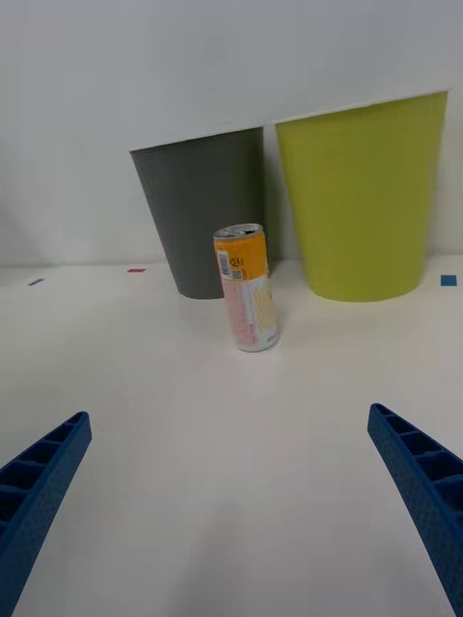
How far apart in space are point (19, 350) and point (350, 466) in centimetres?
46.7

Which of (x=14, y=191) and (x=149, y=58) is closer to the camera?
(x=149, y=58)

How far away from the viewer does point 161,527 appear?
0.248 m

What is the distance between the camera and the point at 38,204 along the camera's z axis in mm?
847

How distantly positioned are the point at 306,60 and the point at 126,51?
0.296 metres

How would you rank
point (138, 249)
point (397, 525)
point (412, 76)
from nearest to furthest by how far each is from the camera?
point (397, 525)
point (412, 76)
point (138, 249)

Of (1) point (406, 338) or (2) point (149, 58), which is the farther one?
(2) point (149, 58)

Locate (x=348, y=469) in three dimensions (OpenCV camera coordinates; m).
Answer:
(0.083, 0.112, 0.263)

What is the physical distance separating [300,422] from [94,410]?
0.205 meters

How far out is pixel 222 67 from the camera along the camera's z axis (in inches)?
22.44

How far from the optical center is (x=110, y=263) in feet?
2.841

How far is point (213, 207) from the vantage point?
1.665 ft

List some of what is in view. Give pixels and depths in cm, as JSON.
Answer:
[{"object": "can", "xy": [246, 288], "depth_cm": 38.8}]

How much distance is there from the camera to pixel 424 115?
0.383 metres

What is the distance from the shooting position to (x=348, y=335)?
0.422 metres

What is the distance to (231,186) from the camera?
1.638ft

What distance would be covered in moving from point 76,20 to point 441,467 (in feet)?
2.605

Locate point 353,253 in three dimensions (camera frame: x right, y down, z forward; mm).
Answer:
(150, -69, 459)
